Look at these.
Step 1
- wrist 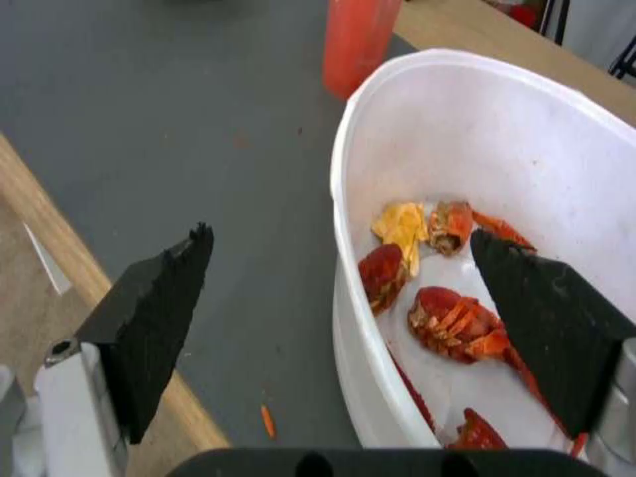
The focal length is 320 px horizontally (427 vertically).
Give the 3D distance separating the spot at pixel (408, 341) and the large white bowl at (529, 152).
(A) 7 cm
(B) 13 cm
B
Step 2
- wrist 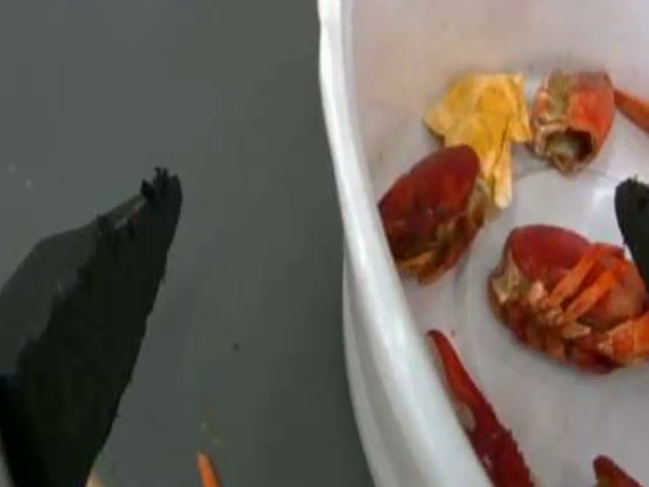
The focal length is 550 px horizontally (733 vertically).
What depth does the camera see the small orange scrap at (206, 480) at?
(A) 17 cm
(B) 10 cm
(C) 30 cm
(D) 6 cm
A
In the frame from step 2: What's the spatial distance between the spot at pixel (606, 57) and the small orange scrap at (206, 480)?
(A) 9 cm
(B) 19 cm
B
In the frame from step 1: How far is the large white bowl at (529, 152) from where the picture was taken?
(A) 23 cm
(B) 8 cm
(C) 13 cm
A
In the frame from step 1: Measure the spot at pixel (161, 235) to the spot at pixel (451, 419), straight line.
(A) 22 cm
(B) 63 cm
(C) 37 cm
A
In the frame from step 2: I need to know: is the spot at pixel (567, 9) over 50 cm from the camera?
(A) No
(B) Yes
A
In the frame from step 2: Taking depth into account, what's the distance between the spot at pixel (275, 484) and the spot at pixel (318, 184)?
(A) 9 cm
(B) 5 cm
A
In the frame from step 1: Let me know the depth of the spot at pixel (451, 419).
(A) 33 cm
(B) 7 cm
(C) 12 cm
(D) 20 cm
D
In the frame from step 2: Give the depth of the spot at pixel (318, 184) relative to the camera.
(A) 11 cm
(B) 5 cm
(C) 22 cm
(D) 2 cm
C
